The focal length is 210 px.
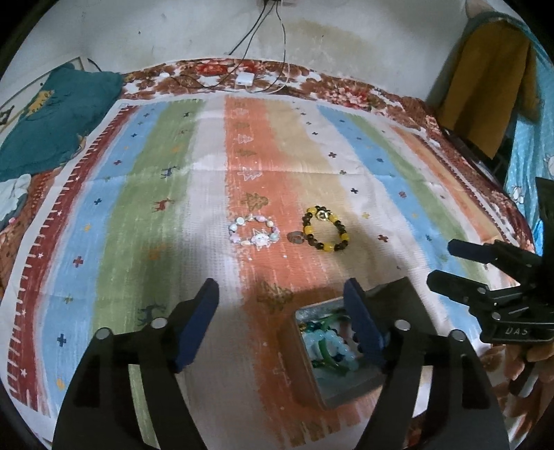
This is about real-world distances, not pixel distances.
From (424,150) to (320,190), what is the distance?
2.219 ft

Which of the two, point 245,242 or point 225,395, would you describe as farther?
point 245,242

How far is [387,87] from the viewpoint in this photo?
923 millimetres

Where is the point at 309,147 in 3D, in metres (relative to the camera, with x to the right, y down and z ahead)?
(0.066, -0.186, 0.458)

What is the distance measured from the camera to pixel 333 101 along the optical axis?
73.9 cm

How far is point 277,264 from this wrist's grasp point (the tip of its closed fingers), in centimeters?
12.7

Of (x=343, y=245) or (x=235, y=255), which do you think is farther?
(x=343, y=245)

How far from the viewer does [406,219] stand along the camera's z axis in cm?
36.8

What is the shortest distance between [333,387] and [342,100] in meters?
0.947

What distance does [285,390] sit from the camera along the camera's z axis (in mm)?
165

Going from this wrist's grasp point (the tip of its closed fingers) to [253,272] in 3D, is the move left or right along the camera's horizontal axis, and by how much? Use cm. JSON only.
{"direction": "left", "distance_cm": 3.2}

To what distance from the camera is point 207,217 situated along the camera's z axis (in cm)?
28.1

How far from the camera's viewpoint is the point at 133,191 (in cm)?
28.2

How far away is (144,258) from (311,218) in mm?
241

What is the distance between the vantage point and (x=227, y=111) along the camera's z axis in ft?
1.650

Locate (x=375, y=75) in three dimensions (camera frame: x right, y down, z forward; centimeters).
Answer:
(52.5, -85.2, 86.9)

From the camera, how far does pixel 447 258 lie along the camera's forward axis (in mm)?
321

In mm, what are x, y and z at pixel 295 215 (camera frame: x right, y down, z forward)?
(23, -20, 316)

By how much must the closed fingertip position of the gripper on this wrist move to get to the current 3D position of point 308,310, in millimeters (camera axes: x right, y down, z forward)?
(24, 34, 38)

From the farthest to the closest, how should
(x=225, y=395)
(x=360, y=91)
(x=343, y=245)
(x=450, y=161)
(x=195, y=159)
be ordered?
(x=360, y=91), (x=450, y=161), (x=195, y=159), (x=343, y=245), (x=225, y=395)

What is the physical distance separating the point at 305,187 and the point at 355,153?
8.73 inches

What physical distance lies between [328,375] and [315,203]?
25.3 centimetres

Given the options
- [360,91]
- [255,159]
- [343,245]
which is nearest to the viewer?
[343,245]

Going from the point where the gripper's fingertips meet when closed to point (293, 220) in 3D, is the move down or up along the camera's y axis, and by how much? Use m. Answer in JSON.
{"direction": "up", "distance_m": 0.047}

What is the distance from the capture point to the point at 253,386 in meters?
0.163

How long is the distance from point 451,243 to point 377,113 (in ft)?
2.860

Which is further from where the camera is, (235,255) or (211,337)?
(235,255)
